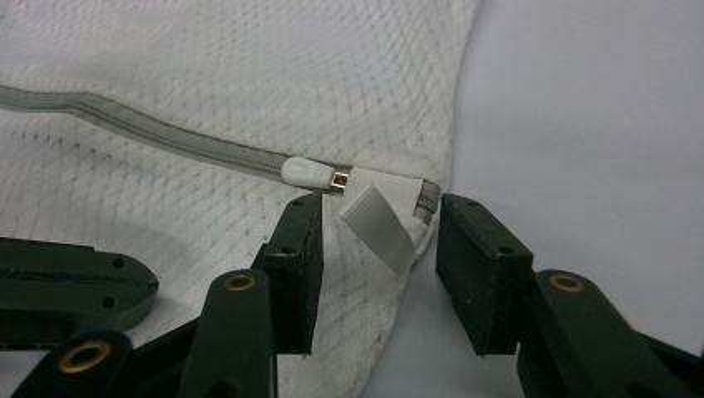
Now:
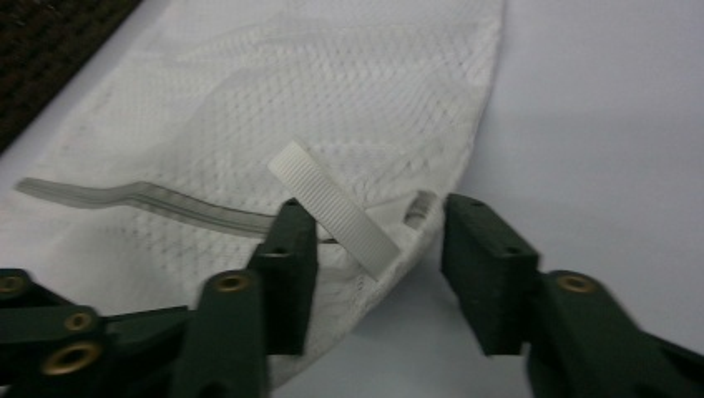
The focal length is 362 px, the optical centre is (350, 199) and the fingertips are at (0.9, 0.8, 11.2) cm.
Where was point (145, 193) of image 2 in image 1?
[91, 103]
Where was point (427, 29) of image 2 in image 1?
out of view
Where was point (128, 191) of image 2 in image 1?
[70, 99]
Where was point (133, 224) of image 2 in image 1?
[73, 135]
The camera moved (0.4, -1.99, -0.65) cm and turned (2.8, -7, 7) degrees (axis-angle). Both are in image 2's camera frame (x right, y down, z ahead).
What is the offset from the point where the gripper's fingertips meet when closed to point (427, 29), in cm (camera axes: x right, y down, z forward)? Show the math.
Same point in image 1: out of view, so can't triangulate
Depth by eye ≈ 19.3 cm
Right of the camera = (x - centre x) * depth / focal length = (427 - 350) * 19.3 / 362 = 4.1 cm
Down from the camera = (y - centre y) * depth / focal length = (29 - 199) * 19.3 / 362 = -9.1 cm
From the fingertips = (right, down, depth) - fingertips = (4.1, -9.1, 19.3) - (0.9, 0.8, 11.2) = (3.2, -9.9, 8.1) cm
If I closed now, would that point be between the fingertips? no
